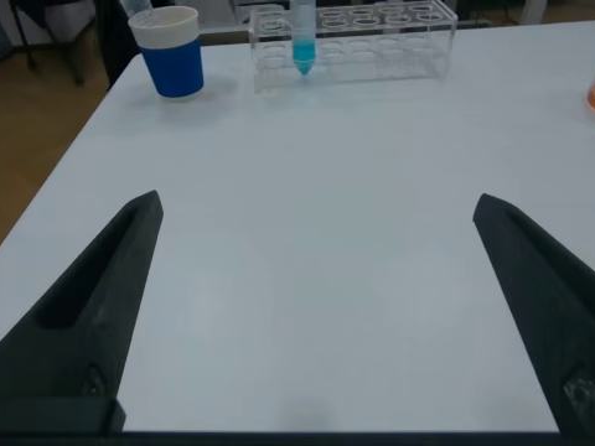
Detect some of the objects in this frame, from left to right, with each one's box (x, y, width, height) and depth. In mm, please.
blue and white cup: [129, 6, 74, 94], 428 mm
tube with blue liquid: [290, 0, 26, 76], 451 mm

